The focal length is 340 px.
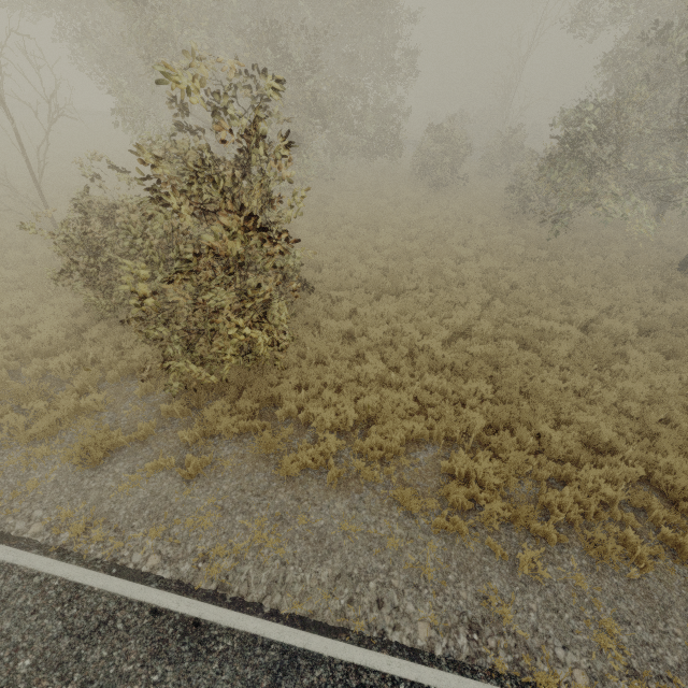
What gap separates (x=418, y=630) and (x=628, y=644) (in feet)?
9.49

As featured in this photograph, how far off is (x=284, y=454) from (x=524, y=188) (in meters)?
17.3

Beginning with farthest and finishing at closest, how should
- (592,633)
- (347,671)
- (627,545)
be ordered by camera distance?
1. (627,545)
2. (592,633)
3. (347,671)

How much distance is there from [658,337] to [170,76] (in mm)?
13614

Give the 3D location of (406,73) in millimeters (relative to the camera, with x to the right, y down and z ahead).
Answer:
(3542, -15228, 19375)

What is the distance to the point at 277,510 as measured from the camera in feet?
19.1

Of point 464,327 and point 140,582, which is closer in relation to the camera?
point 140,582

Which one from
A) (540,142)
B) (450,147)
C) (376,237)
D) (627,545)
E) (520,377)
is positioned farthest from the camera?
(540,142)

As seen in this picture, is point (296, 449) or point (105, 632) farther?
point (296, 449)

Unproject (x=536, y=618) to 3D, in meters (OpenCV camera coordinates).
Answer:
(2.73, 3.89, 4.87)

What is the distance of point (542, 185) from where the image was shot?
1216 centimetres

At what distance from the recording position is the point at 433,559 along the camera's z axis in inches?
212

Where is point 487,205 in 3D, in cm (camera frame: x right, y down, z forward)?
(791, -762, 1897)

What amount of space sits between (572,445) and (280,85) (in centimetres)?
795

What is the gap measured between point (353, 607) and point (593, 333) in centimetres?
991

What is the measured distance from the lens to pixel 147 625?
14.5 feet

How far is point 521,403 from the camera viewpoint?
789cm

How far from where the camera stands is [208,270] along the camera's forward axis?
4816mm

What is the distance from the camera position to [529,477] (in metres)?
6.56

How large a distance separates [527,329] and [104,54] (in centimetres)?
1914

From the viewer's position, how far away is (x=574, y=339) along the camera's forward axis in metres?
9.52

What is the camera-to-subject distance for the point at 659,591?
17.1 ft
